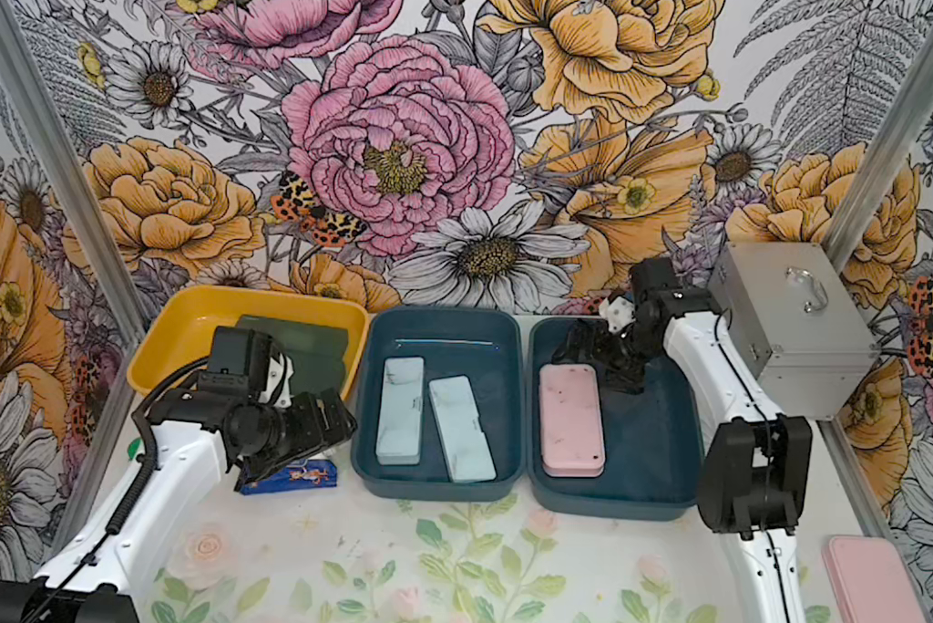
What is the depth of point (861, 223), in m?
1.092
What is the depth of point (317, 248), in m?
1.160
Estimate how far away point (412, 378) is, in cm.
111.9
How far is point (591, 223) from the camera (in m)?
1.127
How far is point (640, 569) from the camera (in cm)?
94.5
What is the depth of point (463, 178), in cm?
105.5
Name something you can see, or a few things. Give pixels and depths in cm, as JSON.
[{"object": "small teal plastic tray", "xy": [391, 331], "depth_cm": 113.4}]
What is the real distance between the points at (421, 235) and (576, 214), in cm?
25.2
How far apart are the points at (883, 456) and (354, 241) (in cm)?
88.8
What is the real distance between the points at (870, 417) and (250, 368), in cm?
94.7
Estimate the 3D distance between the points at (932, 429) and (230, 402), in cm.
91.9
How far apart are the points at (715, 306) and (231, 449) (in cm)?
58.8
